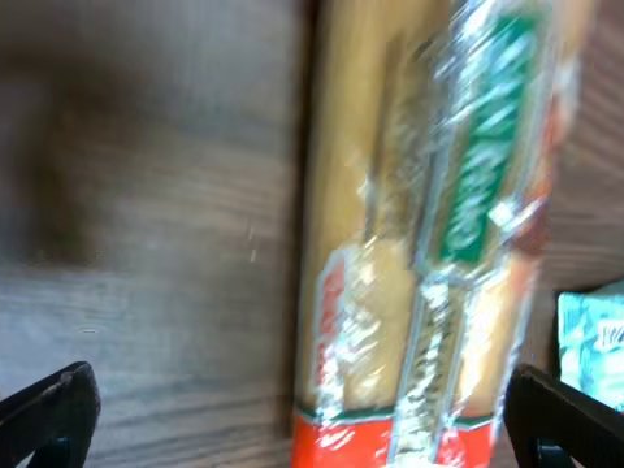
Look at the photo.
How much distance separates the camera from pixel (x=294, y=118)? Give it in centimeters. 12.7 centimeters.
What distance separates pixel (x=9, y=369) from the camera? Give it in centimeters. 11.5 centimeters.
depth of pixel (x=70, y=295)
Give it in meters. 0.116 meters.
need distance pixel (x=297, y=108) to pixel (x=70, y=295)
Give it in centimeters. 8.5 centimeters.
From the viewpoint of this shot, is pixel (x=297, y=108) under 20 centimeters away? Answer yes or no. Yes.
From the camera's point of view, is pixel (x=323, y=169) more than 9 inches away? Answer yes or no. No.
